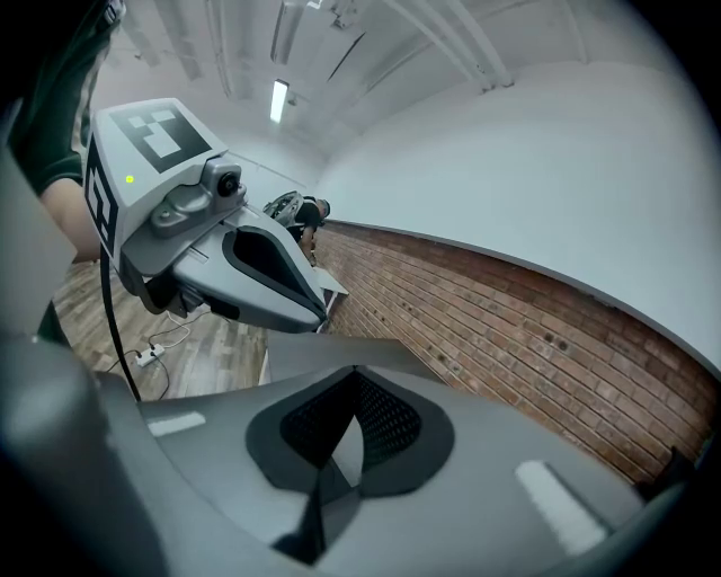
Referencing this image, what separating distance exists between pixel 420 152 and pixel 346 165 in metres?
1.780

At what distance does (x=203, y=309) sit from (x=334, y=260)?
1594mm

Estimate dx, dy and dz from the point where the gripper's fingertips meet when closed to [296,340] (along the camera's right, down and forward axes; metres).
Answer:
(-0.231, 0.164, 0.517)

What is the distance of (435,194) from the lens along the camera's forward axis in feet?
3.112

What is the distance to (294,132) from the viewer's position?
9.724 ft

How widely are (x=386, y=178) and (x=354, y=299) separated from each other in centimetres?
118.1

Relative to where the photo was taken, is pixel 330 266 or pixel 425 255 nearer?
pixel 425 255

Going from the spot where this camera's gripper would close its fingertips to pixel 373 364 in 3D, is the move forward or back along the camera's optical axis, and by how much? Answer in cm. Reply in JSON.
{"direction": "forward", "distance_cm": 58.5}

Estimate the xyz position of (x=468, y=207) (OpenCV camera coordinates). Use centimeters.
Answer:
(57.1, -40.0, 75.7)

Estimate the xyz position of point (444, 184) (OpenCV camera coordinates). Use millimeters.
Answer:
(534, -624, 906)

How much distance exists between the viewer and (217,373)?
0.935m

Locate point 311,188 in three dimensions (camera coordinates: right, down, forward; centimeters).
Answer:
(-111.0, -228.4, 368.1)

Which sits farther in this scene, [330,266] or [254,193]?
[254,193]

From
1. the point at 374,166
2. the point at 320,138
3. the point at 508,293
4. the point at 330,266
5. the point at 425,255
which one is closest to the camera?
the point at 508,293

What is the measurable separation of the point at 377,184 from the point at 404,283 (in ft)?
3.473

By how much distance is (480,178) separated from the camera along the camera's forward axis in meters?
0.713

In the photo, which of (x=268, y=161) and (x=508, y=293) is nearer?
(x=508, y=293)

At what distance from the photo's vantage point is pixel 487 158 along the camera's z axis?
0.685 m

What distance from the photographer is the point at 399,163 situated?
4.377 feet

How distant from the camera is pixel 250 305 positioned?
84 millimetres

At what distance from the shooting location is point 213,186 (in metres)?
0.076

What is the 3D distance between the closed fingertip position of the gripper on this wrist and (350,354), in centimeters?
64.2

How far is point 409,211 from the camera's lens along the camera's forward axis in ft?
3.638

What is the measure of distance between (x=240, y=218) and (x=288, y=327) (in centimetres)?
8.6

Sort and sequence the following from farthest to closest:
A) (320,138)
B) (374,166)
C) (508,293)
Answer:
(320,138), (374,166), (508,293)

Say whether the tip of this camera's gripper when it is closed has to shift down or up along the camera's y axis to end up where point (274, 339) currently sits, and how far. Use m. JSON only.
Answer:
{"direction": "down", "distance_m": 0.145}

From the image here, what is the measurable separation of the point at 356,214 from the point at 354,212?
0.078 m
